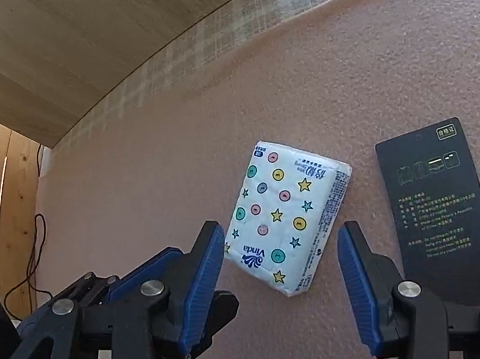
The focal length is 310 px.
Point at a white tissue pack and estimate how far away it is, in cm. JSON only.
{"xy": [286, 213], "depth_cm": 15.8}
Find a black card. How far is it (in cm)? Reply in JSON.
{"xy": [444, 203], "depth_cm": 14.1}
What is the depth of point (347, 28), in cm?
19.8
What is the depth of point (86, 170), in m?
0.38
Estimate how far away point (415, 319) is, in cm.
6.5
